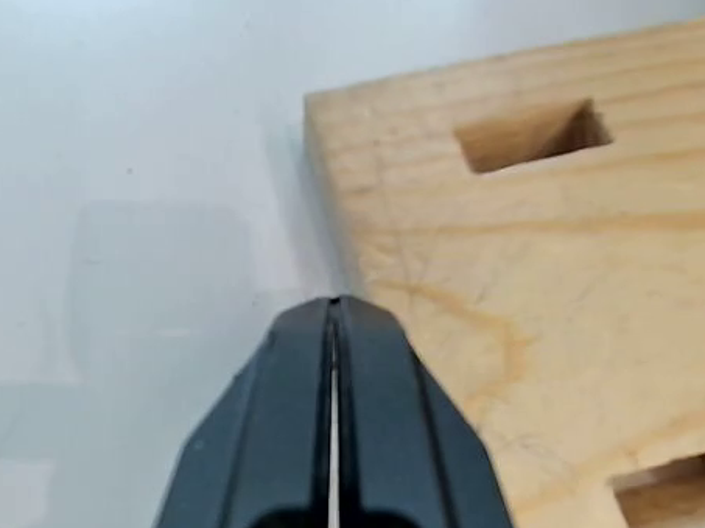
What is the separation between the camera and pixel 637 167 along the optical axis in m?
0.122

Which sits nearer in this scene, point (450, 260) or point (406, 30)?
point (450, 260)

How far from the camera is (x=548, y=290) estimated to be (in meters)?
0.108

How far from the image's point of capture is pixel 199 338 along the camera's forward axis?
0.392ft

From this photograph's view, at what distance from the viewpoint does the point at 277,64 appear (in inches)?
6.00

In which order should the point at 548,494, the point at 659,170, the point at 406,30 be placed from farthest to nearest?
the point at 406,30 > the point at 659,170 > the point at 548,494

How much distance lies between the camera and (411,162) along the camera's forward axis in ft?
0.391

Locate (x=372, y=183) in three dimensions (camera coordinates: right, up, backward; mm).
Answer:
(5, 20, -117)

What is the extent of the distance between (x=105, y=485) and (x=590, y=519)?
0.104 meters

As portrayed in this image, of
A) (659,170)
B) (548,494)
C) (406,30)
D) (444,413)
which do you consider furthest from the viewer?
(406,30)

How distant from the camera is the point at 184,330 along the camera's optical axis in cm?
12.0

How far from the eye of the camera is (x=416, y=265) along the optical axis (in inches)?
4.27

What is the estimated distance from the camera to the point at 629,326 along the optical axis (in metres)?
0.106

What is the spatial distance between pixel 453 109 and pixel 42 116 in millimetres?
119

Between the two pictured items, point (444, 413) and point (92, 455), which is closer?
point (444, 413)

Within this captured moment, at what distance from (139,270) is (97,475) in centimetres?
5.2

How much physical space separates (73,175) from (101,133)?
0.015 m

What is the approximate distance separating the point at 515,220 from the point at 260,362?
7.2cm

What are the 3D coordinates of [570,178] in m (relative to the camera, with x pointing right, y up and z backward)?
(0.052, 0.020, -0.119)

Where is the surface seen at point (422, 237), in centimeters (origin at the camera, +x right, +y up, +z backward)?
(1.6, 0.6, -11.1)

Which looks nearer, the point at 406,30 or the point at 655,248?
the point at 655,248

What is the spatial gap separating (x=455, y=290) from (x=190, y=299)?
0.224ft

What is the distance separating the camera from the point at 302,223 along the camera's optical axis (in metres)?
0.133
